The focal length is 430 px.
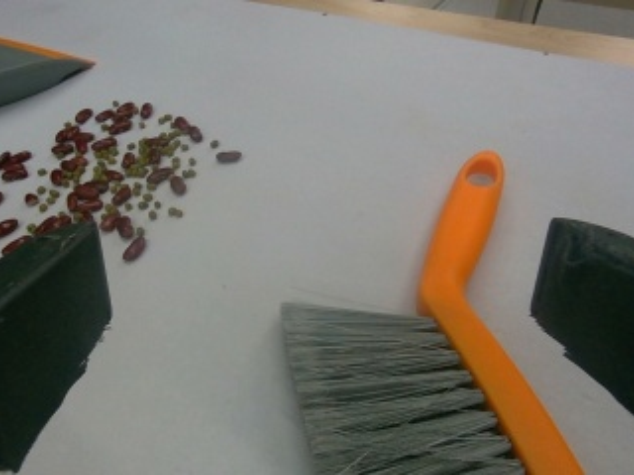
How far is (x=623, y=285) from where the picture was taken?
0.070 metres

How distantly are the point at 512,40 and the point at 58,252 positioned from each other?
0.440 m

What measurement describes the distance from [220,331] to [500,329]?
120 mm

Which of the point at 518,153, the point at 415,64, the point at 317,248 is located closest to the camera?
the point at 317,248

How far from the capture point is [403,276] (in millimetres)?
207

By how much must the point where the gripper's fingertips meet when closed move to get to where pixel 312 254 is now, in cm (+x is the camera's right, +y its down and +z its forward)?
(-0.4, 0.2, 10.4)

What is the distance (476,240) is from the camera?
0.208 m

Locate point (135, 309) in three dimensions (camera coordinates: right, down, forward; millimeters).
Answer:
(-85, 34, 196)

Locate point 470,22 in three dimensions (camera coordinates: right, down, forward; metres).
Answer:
(0.151, -0.213, 0.434)

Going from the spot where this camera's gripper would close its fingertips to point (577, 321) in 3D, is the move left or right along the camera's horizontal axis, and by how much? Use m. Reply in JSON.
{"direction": "right", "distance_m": 0.043}

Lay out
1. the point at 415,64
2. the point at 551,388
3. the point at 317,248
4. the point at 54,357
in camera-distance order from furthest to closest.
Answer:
the point at 415,64, the point at 317,248, the point at 551,388, the point at 54,357

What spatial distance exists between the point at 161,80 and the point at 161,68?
0.073ft

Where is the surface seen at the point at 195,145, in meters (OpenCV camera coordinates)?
(-0.082, -0.062, 0.283)

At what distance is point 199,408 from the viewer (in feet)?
0.541

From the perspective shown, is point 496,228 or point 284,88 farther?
point 284,88

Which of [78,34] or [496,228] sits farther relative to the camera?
[78,34]

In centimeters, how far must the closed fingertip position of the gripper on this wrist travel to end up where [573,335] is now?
5.7

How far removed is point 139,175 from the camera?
262 mm

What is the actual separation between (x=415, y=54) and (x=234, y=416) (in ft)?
1.040

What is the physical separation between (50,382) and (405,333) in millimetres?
140

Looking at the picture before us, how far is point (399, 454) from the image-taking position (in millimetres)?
147

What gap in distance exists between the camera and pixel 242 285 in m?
0.205

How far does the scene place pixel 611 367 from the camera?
0.072 m

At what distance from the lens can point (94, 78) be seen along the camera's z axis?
357mm

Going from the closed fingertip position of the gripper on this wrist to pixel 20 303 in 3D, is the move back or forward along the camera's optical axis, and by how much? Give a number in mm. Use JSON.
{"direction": "back", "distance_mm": 53}

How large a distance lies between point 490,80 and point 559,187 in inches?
4.77

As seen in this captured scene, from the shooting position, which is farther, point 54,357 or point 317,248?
point 317,248
